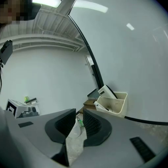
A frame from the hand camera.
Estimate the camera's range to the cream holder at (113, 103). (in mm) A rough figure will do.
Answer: 178 millimetres
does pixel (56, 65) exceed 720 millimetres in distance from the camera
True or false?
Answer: true
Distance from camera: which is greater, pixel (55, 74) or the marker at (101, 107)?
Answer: pixel (55, 74)
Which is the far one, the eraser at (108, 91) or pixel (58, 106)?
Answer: pixel (58, 106)
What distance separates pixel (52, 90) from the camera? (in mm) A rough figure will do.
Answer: 1130 millimetres
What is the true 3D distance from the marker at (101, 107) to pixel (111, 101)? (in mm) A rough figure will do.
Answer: 46 millimetres
